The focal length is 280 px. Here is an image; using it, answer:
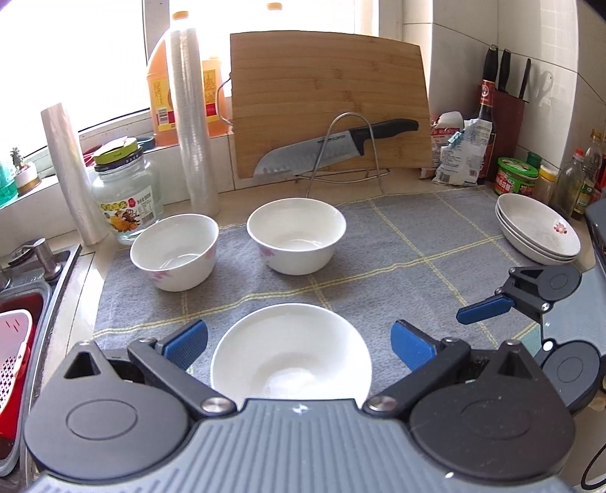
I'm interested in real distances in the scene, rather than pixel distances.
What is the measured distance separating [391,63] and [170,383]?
0.540m

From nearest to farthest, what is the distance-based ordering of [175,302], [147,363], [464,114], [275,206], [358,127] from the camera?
[147,363], [175,302], [275,206], [358,127], [464,114]

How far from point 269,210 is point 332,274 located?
4.35 inches

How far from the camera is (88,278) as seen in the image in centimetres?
32.3

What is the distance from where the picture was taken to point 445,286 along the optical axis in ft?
1.003

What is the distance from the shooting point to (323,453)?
1.59 inches

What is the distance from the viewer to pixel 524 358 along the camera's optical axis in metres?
0.066

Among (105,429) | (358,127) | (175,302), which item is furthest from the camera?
(358,127)

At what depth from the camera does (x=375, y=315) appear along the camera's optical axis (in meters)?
0.279

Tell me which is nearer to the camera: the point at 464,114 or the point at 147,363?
the point at 147,363

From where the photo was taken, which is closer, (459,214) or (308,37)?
(308,37)

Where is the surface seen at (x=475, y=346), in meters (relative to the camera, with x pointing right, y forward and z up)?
(0.180, 0.238, -0.094)

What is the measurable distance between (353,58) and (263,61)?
152 millimetres

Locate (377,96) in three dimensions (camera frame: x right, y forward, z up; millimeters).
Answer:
(130, 416, 268)

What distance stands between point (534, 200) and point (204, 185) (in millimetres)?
595

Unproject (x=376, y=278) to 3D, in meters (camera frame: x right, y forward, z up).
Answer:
(0.089, 0.322, -0.027)

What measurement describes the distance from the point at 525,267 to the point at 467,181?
1.273 ft

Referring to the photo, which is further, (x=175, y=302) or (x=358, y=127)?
(x=358, y=127)

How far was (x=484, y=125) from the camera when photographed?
45.2cm

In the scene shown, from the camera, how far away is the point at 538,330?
24.0 cm

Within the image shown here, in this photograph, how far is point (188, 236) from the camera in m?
0.341

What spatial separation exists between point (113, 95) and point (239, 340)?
1.911 feet

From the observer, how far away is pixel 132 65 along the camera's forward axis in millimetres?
412
